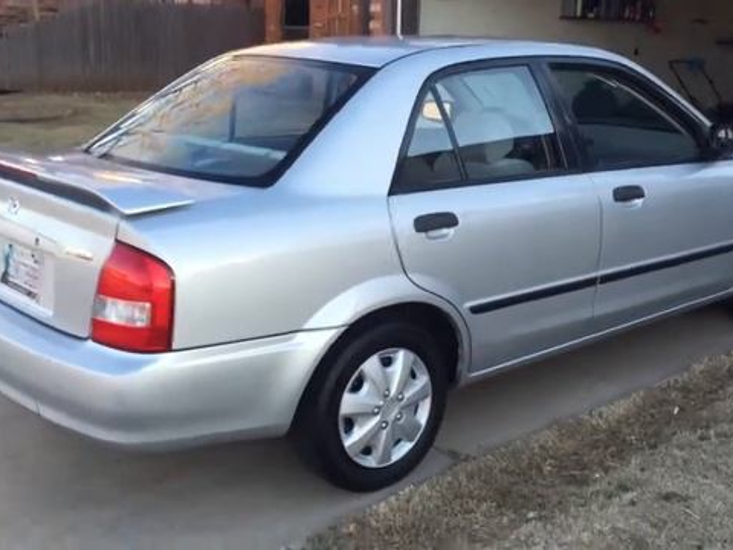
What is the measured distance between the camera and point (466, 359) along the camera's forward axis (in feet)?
12.5

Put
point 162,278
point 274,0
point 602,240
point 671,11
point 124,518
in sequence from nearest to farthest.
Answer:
point 162,278 < point 124,518 < point 602,240 < point 671,11 < point 274,0

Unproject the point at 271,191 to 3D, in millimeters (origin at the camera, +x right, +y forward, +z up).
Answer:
(-318, 3310, 278)

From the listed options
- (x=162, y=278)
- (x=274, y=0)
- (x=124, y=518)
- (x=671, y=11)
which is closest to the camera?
(x=162, y=278)

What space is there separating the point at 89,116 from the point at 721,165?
1112 centimetres

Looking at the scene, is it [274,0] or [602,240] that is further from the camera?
[274,0]

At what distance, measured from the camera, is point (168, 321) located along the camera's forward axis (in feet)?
9.70

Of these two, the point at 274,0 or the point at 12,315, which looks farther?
the point at 274,0

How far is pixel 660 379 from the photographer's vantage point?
469 centimetres

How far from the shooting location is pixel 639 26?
13.1 meters

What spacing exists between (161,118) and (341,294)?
132 cm

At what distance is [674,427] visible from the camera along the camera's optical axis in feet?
13.3

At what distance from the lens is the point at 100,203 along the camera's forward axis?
3.11 metres

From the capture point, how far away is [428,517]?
336 centimetres

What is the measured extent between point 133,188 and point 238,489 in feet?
3.96

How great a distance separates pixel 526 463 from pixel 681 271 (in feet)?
4.76

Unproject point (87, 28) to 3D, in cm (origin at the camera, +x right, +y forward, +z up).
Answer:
(-502, 1793, 444)

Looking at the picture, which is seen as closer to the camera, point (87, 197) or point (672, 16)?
point (87, 197)

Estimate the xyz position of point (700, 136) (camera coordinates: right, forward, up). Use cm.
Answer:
(161, 475, 67)

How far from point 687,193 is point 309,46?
1868mm

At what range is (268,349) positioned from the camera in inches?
123

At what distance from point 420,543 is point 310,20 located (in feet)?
48.4

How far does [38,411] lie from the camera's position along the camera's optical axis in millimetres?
3213
